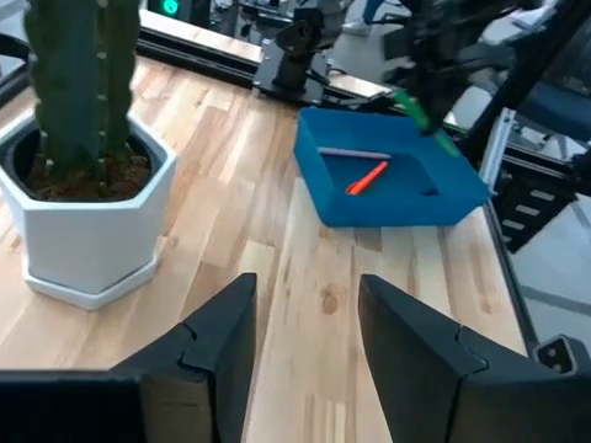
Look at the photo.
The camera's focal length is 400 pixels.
Q1. Distance, the point at (176, 117) to the thin grey pen located at (344, 153), in centimeters?
A1. 27.1 centimetres

Q2. In three-dimensional space, how far apart are the point at (11, 117) and the point at (539, 111), in centimeters?
A2. 239.9 centimetres

Q3. Range to the point at (11, 117), in centimeters?
A3. 50.9 centimetres

Q4. distance from camera to the thin grey pen located at (344, 153), in centimeters?
A4. 65.7 centimetres

Q5. how far away is the point at (113, 251) from the camera in this shot
Report lengths in centimeters.
A5. 32.7 centimetres

Q6. Camera distance of the point at (176, 117), in centimeters?
A6. 61.1 centimetres

Q7. Identify the one closer to the camera: the point at (206, 156) or the point at (240, 81).
A7. the point at (206, 156)

Q8. Is it the point at (539, 111) or the point at (171, 55) that's farther from the camera?
A8. the point at (539, 111)

